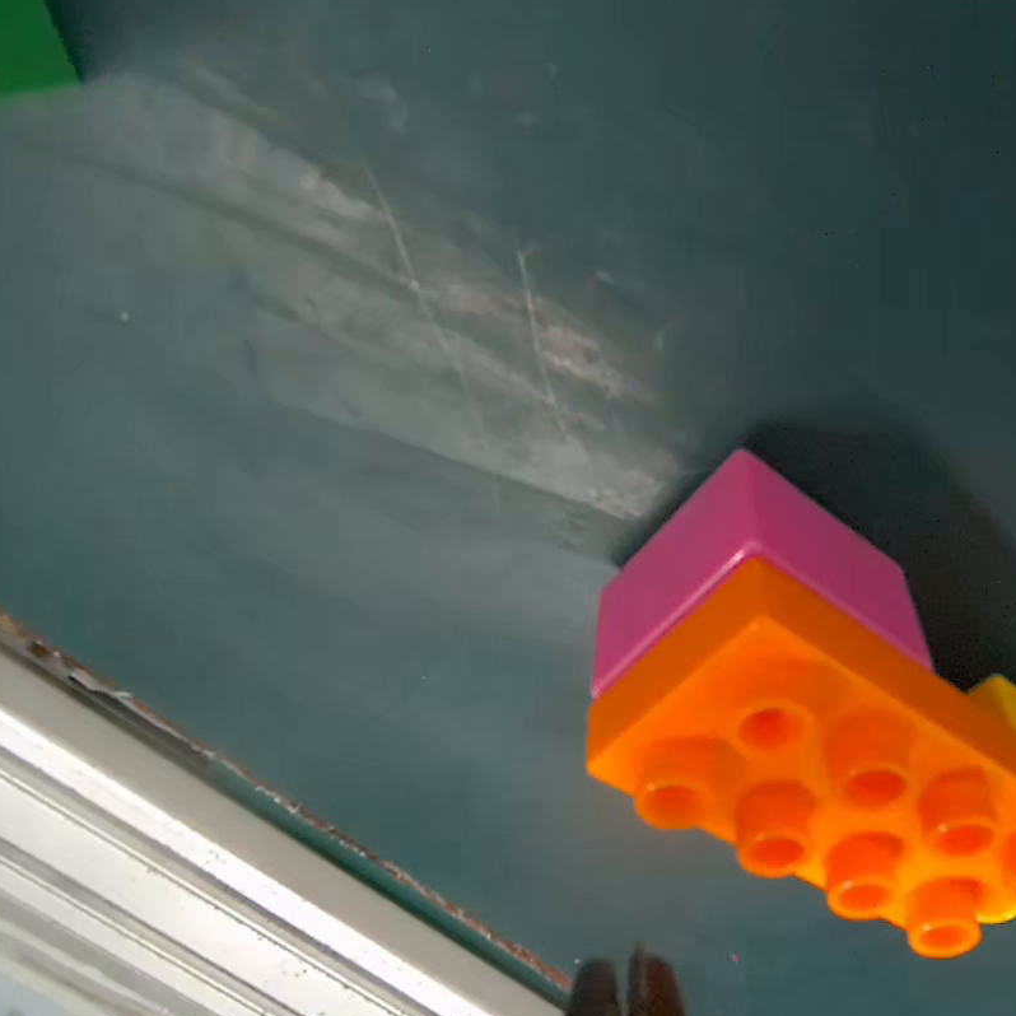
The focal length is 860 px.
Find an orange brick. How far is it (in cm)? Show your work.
Position in the image: (774, 731)
Edge pixels: (795, 876), (928, 671)
Size in pixels = sqrt((928 - 795)^2 + (876 - 671)^2) = 244 px
Actual size: about 2.9 cm
Depth = focal length * actual size / size in pixels = 860 * 2.9 / 244 = 10.2 cm
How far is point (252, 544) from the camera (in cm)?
14.1
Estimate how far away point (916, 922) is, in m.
0.113
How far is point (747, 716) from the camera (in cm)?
10.0
